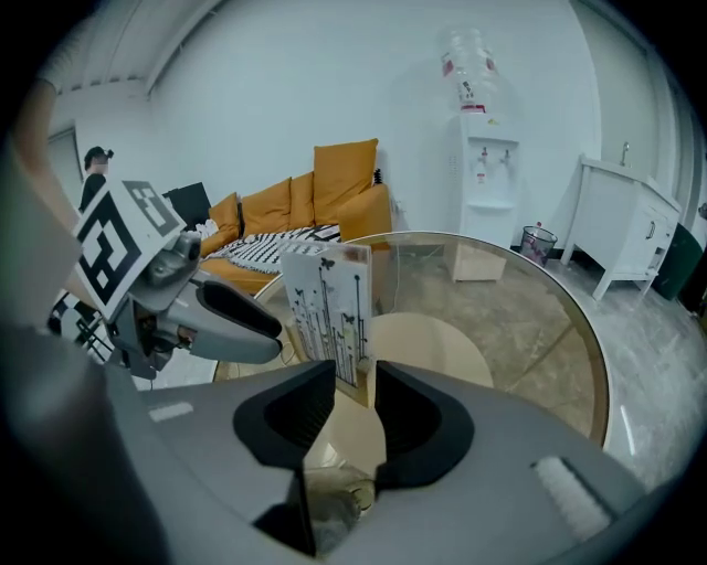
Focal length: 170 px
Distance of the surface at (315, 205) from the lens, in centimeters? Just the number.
92.3
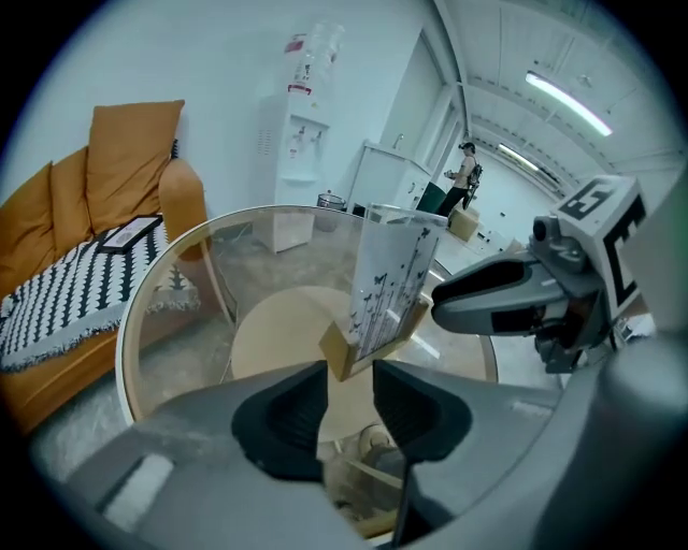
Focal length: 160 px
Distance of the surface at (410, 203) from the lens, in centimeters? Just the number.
171.3
